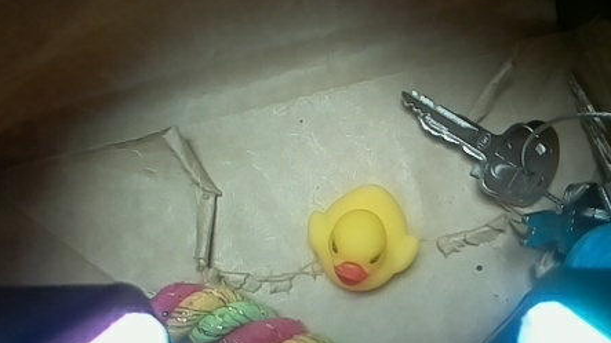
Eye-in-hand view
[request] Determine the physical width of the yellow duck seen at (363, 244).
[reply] Around 3.0 cm across.
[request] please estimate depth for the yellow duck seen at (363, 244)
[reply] 13.4 cm, roughly.
